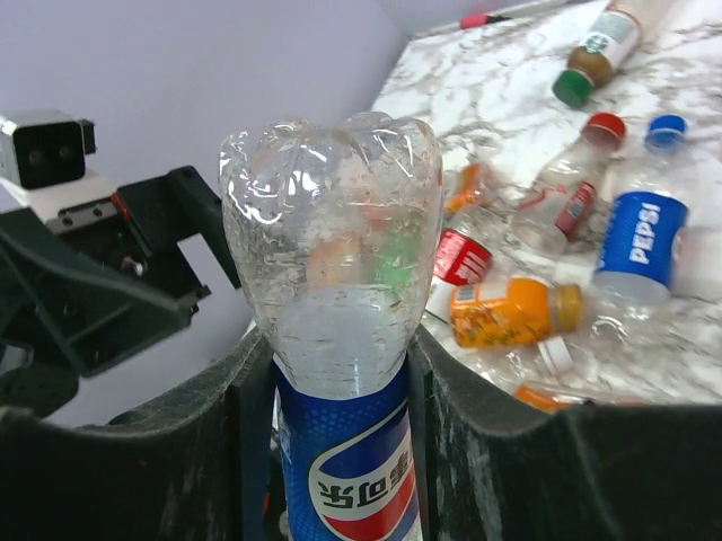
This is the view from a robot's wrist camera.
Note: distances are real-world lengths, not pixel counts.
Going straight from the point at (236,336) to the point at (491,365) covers 56 centimetres.
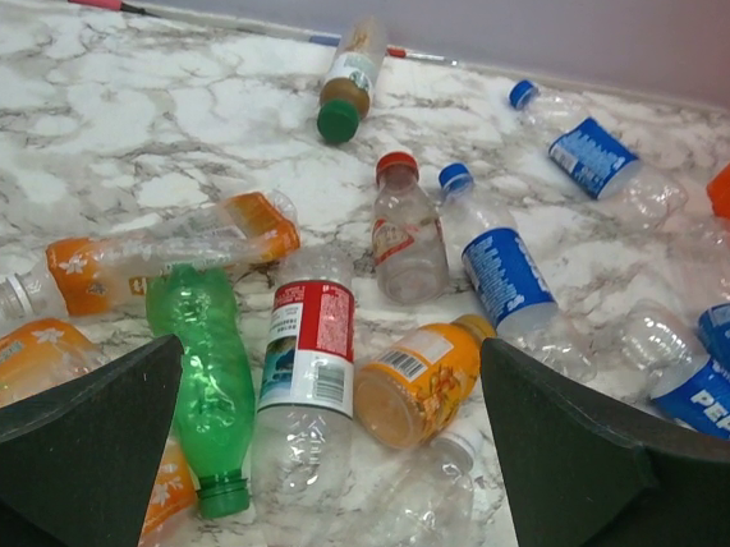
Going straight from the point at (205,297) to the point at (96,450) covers 23 centimetres.
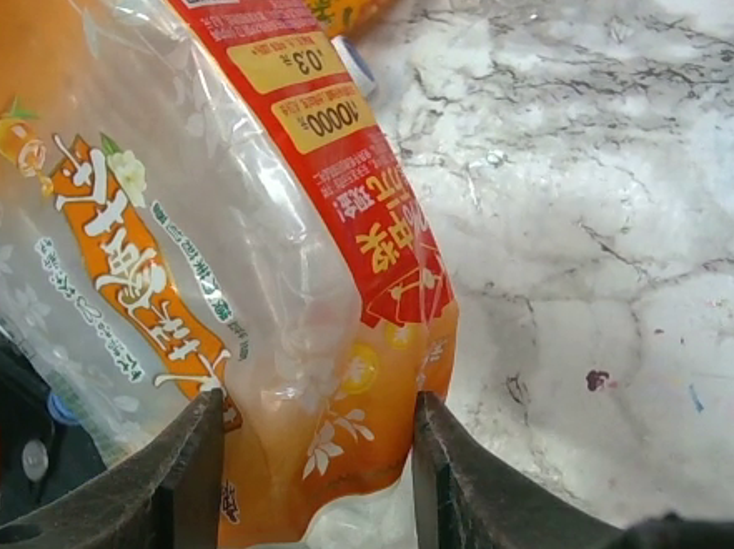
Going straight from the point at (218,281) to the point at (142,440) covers 6 centimetres.
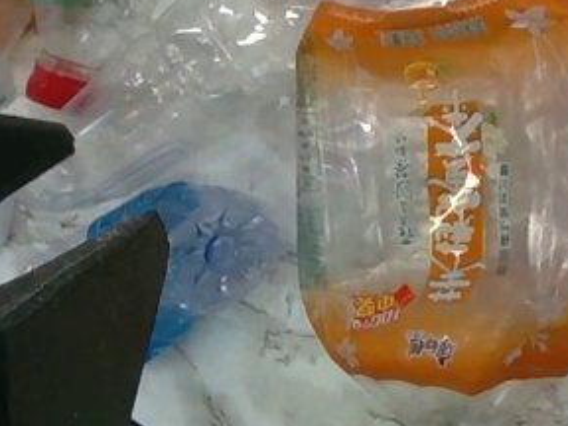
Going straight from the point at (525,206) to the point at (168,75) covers 21 centimetres.
